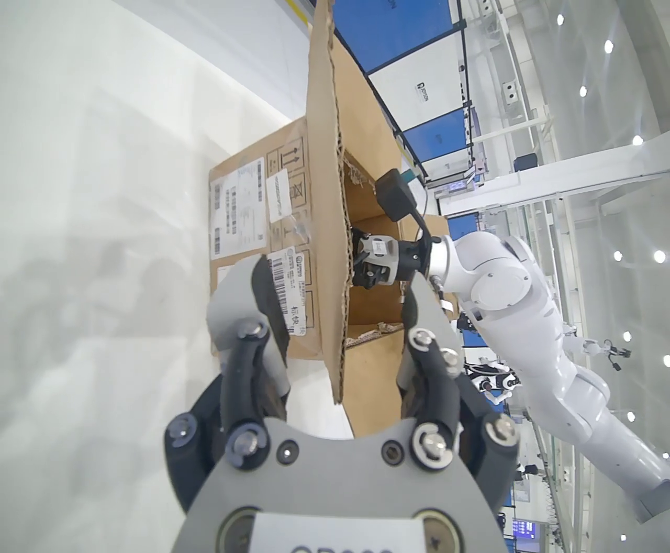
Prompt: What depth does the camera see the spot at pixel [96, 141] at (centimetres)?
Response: 21.5 cm

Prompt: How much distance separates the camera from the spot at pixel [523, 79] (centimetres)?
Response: 539.1 cm

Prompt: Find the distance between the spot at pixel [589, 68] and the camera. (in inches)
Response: 184.8 in

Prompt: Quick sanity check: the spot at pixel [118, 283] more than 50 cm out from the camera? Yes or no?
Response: no

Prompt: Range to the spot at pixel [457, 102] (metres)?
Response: 3.363 m

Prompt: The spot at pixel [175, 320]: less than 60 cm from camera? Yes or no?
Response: yes

